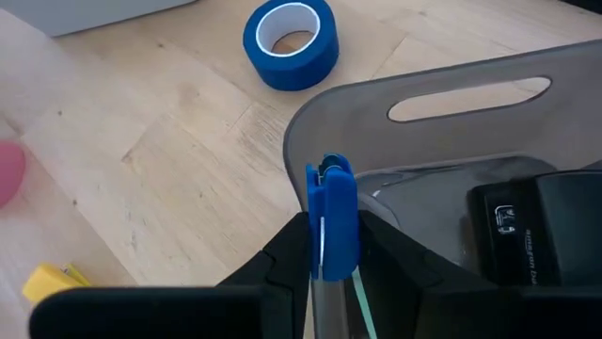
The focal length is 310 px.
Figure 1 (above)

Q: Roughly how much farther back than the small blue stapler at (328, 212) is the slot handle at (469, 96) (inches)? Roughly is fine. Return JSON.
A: {"result_in": 3}
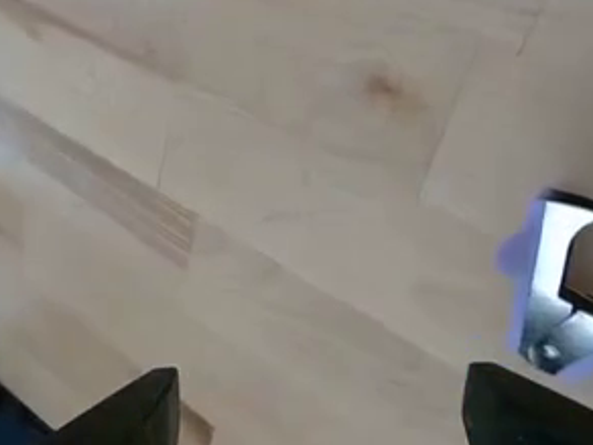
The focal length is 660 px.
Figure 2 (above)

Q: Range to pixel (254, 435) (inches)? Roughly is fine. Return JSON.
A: {"result_in": 11}
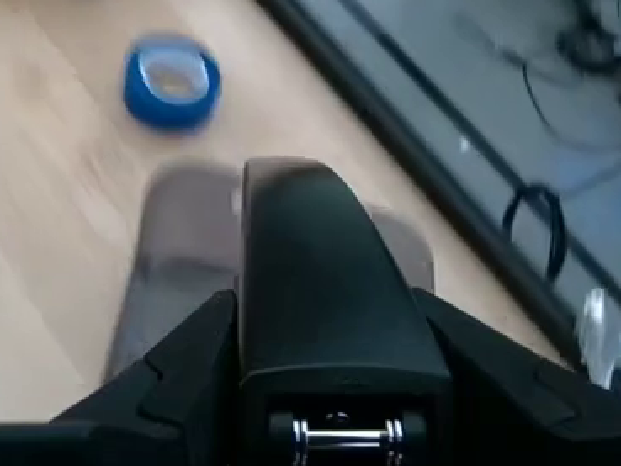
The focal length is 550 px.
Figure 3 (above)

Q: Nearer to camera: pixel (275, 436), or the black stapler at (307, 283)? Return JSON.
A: {"result": "pixel (275, 436)"}
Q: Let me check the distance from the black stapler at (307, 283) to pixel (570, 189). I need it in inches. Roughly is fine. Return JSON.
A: {"result_in": 74}
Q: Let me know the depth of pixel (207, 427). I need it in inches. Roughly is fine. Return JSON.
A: {"result_in": 3}
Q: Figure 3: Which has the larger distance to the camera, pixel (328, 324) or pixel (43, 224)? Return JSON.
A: {"result": "pixel (43, 224)"}
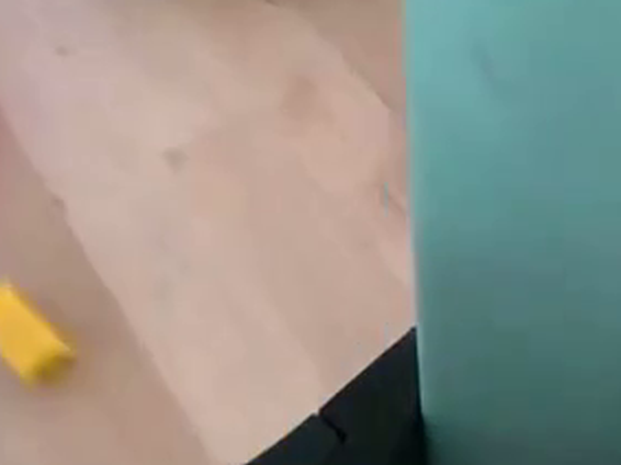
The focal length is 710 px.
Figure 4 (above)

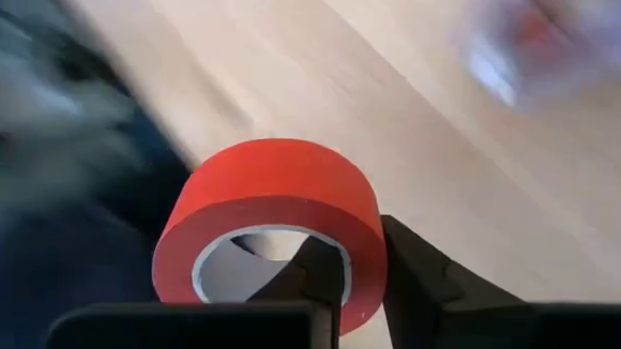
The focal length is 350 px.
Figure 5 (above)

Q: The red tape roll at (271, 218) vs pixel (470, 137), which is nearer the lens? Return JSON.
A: {"result": "red tape roll at (271, 218)"}
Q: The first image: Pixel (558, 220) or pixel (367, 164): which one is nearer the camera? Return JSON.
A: {"result": "pixel (558, 220)"}
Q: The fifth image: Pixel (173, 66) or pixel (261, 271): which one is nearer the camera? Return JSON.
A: {"result": "pixel (261, 271)"}
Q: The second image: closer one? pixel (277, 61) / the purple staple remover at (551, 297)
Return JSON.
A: {"result": "purple staple remover at (551, 297)"}
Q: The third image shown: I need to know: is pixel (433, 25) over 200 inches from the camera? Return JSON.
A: {"result": false}
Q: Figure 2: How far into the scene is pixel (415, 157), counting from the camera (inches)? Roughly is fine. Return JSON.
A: {"result_in": 8}
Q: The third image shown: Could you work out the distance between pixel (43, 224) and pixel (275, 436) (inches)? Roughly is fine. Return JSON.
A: {"result_in": 10}
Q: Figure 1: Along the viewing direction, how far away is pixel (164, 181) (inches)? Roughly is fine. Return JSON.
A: {"result_in": 8}
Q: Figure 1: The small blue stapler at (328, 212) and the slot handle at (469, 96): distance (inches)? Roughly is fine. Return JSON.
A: {"result_in": 5}
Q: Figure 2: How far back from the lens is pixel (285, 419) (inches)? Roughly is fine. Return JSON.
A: {"result_in": 10}
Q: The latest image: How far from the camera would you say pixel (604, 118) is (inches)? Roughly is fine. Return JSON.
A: {"result_in": 4}
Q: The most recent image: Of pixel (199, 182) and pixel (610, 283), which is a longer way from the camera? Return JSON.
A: {"result": "pixel (610, 283)"}
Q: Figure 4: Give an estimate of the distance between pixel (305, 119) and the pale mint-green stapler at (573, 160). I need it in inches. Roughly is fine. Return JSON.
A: {"result_in": 11}
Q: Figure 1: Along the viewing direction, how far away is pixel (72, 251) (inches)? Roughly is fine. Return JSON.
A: {"result_in": 8}
